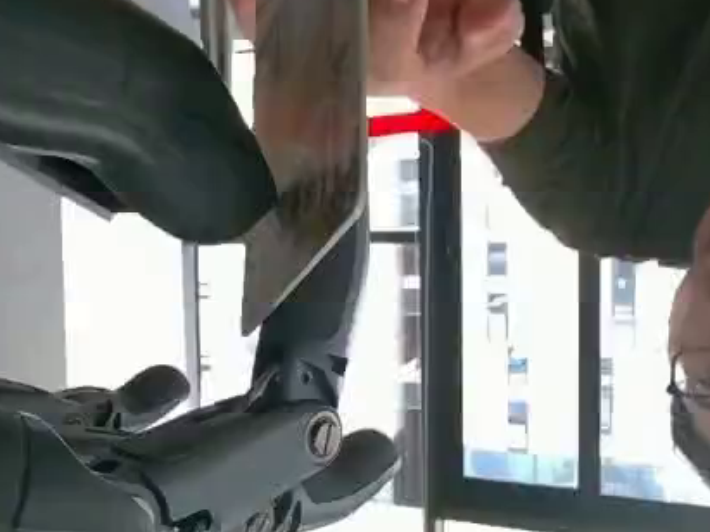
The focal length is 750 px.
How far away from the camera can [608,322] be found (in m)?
3.345

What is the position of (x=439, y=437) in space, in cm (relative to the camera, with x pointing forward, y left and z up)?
(351.2, -37.7, -78.8)

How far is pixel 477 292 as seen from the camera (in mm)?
3533

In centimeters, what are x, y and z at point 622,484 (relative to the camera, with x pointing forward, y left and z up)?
(330.5, -111.6, -92.2)

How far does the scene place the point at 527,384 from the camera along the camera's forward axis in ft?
11.330

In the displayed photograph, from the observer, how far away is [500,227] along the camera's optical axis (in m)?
3.509

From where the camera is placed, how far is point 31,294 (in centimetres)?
302.5

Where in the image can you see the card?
[308, 75]

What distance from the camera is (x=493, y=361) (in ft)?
11.502

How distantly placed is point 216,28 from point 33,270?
1845mm

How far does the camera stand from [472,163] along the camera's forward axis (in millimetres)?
3546

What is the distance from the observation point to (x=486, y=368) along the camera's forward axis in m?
3.517
